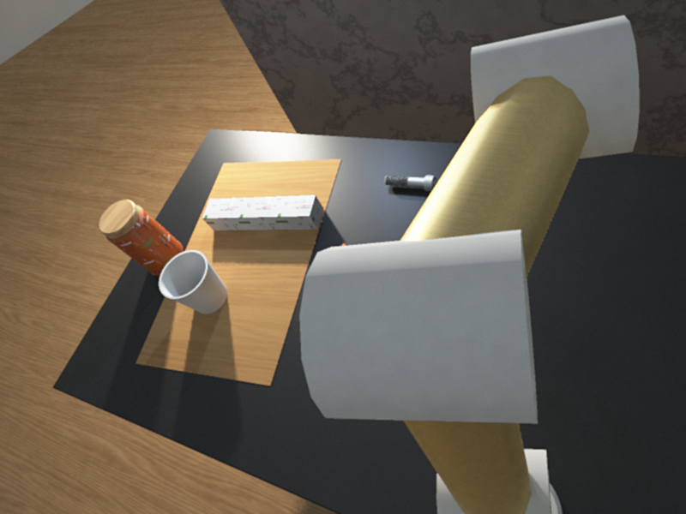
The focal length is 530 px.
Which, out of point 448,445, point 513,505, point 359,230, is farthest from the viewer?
point 359,230

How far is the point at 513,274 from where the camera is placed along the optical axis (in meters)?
0.199

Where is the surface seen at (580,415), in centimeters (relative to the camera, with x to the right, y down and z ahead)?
(27.3, 18.3, 60.8)

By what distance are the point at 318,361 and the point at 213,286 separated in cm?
64.4

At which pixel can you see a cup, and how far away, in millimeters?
(188, 277), 876 millimeters

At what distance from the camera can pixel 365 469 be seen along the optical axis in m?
0.659

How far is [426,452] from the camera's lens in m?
0.319

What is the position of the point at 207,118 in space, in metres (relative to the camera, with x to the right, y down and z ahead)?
(-0.594, -0.609, 2.326)

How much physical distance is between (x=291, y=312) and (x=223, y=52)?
6.934 ft

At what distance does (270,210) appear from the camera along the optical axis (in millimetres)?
890

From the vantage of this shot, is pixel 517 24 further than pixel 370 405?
Yes

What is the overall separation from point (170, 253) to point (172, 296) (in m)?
0.123

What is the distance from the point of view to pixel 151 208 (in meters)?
2.137

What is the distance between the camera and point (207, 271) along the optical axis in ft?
2.653

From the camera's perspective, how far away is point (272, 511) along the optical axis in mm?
1347

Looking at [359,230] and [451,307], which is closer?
[451,307]

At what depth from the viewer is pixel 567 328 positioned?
0.664 metres

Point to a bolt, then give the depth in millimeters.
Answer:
(412, 182), 846 millimeters

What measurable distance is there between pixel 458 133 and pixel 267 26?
0.477 m

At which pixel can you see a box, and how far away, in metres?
(264, 213), 0.891 metres

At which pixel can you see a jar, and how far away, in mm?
[139,236], 862 mm
